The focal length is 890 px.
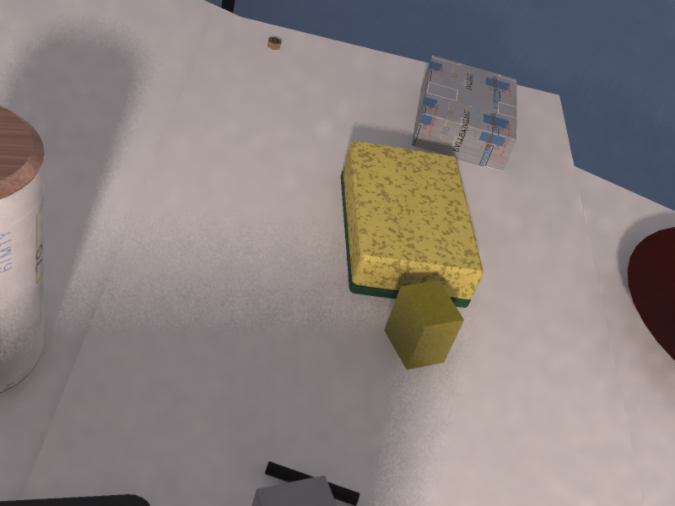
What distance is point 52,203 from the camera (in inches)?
19.61

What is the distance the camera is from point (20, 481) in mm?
372

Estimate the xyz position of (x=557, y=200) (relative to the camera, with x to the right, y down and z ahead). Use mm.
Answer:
(151, -36, 609)

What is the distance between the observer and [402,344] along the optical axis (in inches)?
18.27

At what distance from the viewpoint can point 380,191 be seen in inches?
20.56

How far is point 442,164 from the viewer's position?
1.828 feet

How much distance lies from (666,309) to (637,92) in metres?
1.83

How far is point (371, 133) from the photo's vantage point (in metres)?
0.62

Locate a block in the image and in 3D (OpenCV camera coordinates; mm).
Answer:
(423, 325), at (43, 36, 443)

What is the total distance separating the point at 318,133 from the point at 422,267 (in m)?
0.16

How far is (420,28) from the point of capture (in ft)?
7.28

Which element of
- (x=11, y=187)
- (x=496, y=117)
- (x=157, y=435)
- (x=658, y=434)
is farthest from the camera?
(x=496, y=117)

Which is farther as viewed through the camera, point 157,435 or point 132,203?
point 132,203

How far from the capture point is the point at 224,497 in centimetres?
38.6

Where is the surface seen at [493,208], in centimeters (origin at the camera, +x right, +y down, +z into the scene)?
(10.3, -2.9, 58.5)

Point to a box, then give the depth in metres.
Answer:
(467, 114), 0.610 metres

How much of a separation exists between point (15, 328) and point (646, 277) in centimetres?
37.0

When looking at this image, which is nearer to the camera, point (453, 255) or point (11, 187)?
point (11, 187)

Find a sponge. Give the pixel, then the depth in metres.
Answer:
[407, 223], 0.506 metres

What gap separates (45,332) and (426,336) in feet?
0.62
